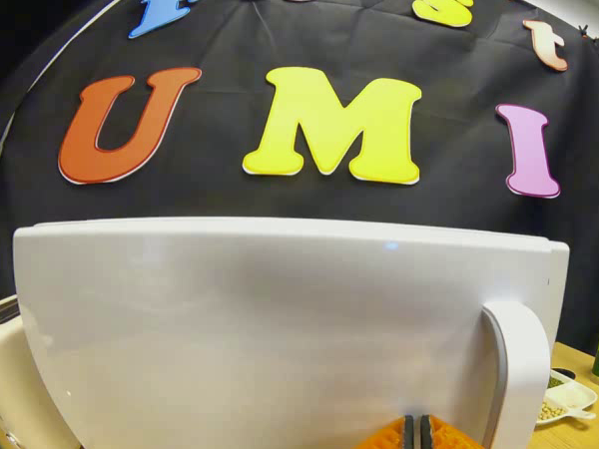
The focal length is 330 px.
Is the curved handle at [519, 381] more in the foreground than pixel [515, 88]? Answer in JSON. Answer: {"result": true}
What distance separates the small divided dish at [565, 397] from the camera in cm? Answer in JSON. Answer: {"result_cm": 23.9}
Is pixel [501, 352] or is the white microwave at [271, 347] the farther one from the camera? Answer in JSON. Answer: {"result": "white microwave at [271, 347]"}
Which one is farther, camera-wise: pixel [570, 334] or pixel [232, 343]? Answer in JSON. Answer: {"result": "pixel [570, 334]"}
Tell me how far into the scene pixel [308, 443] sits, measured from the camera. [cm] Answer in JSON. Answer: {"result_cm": 12.5}
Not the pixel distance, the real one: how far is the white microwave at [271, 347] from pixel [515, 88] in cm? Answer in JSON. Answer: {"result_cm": 90.8}
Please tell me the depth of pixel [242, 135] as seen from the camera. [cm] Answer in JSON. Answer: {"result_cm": 60.5}
